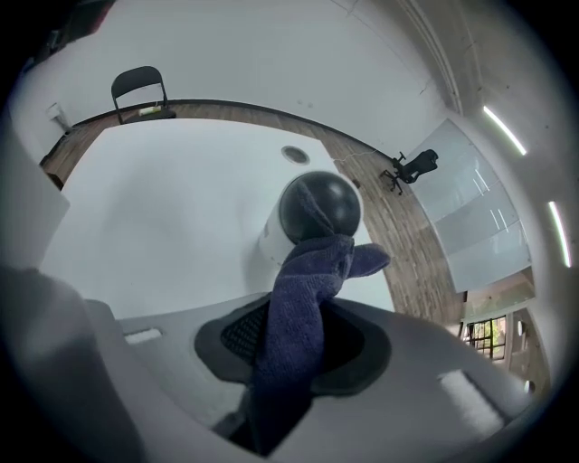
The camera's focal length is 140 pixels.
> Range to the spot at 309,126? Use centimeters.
Approx. 218.3 cm.
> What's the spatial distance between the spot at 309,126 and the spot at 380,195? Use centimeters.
Approx. 176.0 cm.
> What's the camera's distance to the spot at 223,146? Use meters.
Approx. 0.211 m.
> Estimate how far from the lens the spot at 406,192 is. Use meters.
Approx. 2.717 m.
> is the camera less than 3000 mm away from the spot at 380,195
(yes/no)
Yes.
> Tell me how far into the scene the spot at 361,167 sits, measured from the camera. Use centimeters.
Approx. 214.8 cm.
